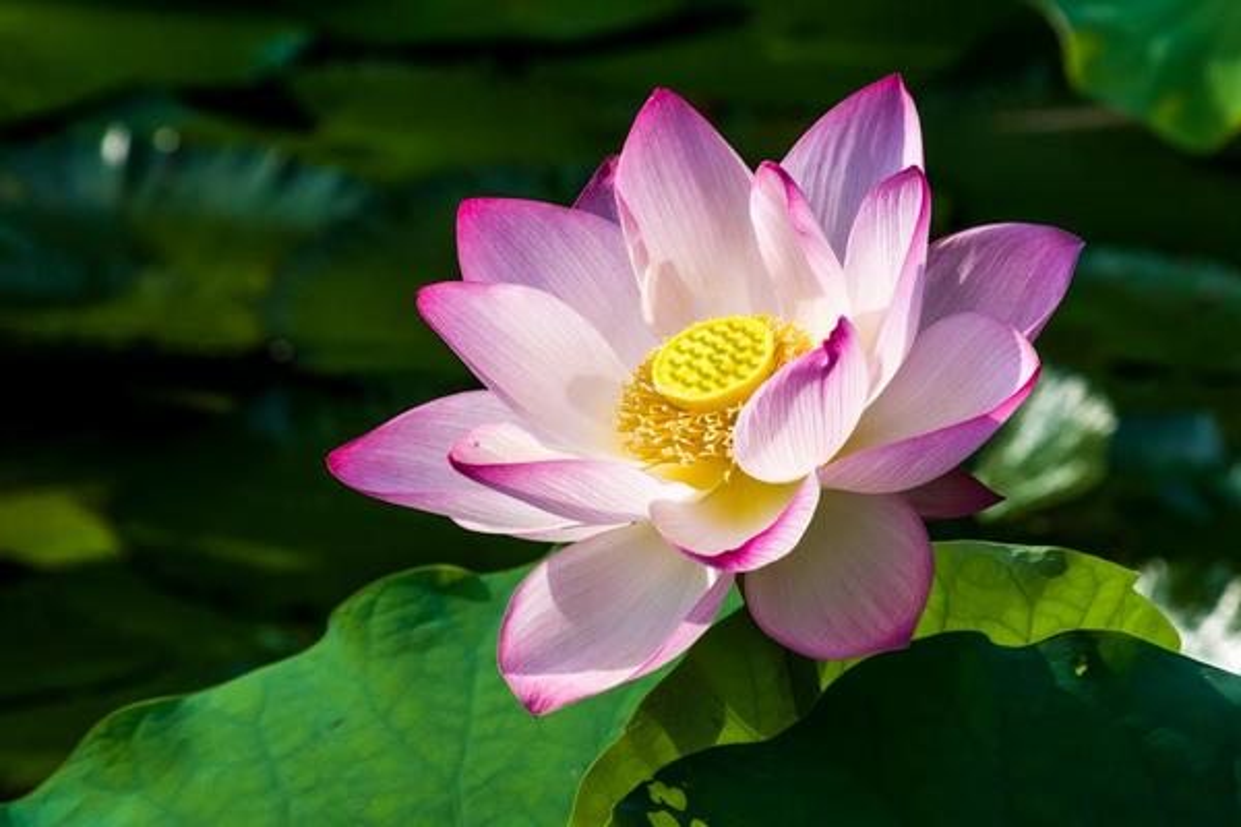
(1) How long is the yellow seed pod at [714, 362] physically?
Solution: 1.4 inches
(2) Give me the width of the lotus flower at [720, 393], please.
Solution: 6.9 inches
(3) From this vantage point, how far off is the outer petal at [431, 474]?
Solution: 28.3 inches
